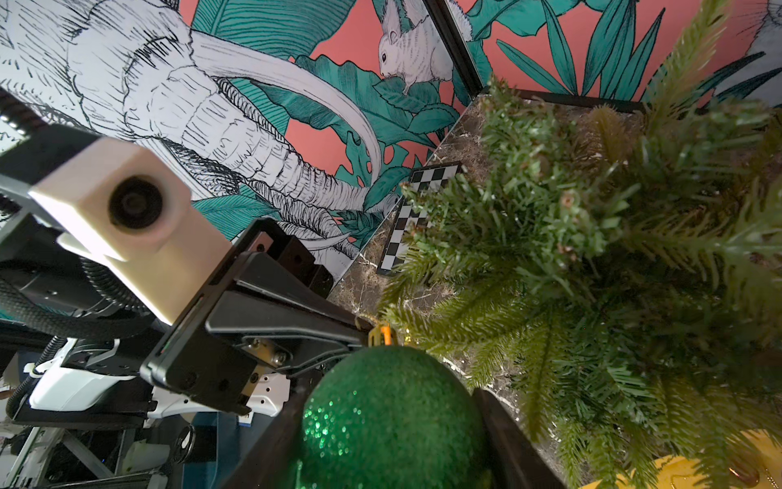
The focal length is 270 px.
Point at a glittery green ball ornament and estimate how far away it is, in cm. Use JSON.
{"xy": [392, 423], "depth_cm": 6.5}
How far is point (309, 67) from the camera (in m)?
0.556
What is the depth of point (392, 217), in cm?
75.0
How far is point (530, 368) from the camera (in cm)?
14.4
